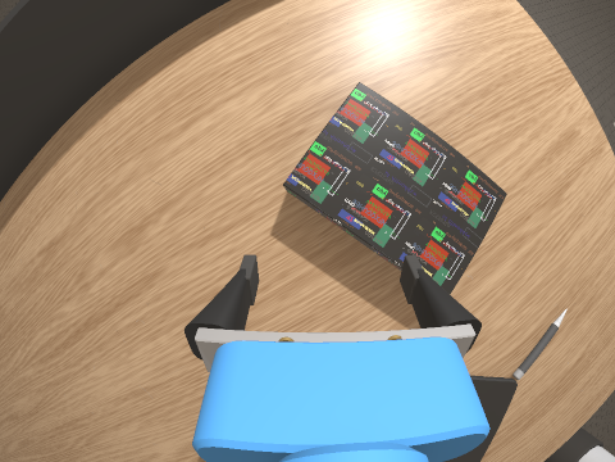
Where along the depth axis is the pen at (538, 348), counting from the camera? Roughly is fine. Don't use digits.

twenty-three centimetres

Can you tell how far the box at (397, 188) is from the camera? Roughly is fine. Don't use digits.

twenty-one centimetres

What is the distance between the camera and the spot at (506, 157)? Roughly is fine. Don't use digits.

twenty-five centimetres

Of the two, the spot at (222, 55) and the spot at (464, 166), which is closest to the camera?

the spot at (464, 166)

